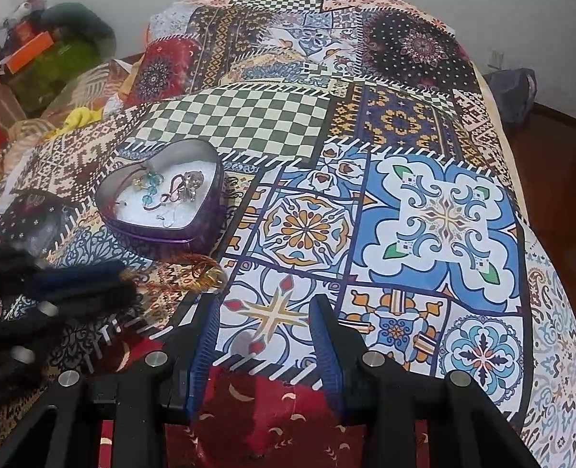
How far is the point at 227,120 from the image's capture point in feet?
0.920

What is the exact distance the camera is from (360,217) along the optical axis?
20.2 cm

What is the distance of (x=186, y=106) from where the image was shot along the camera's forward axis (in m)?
0.291

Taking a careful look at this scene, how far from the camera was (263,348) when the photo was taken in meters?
0.141

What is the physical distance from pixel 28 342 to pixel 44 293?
3.6 cm

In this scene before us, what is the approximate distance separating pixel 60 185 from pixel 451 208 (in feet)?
1.263

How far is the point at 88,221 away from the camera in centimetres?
21.3

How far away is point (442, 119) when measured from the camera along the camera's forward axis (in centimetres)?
28.0

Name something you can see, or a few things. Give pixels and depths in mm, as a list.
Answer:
- patchwork bedspread [438, 211]: 199 mm

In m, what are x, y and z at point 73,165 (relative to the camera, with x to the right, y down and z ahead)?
(-0.257, -0.084, 0.281)

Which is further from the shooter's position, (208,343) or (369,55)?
(369,55)

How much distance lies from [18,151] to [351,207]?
1.040 m

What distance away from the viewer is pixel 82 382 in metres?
0.059

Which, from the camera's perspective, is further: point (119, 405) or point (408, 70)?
point (408, 70)

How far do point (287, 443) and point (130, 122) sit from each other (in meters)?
0.364

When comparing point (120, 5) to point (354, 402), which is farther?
point (120, 5)

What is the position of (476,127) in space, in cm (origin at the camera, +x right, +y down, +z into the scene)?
(31.8, -17.3, 39.7)

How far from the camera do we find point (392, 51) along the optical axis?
496mm
